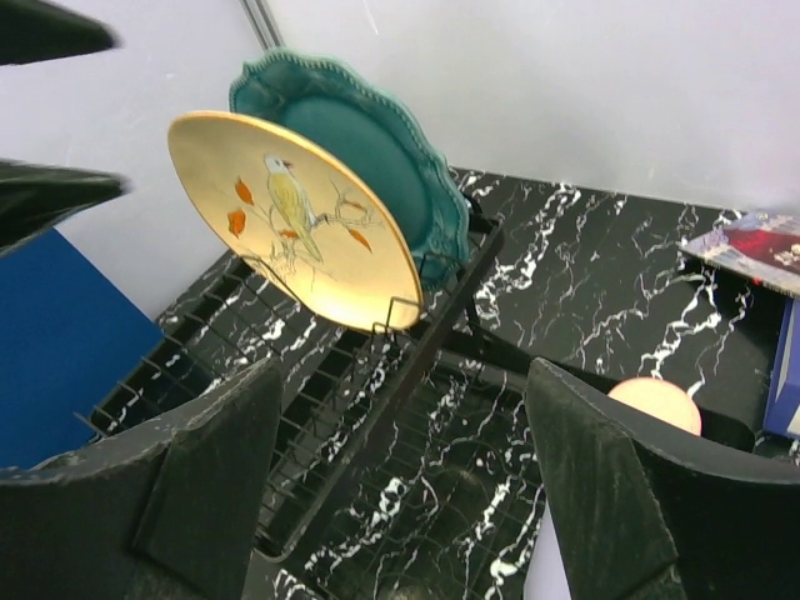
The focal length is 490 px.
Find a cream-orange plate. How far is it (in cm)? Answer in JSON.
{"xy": [290, 209], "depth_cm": 34.2}
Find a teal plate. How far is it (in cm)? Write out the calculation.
Location: (315, 96)
Opposite edges: (263, 58), (468, 247)
Size in pixels = sqrt((468 - 263)**2 + (247 - 58)**2) = 279 px
Physical size ~ 17.4 cm
Distance from the camera = focal length * physical size / size in pixels = 490 * 17.4 / 279 = 30.6 cm
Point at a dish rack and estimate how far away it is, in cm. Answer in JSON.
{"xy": [363, 394], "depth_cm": 59.6}
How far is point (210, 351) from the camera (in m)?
0.72
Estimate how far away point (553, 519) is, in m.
0.12
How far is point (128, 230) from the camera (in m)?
0.76
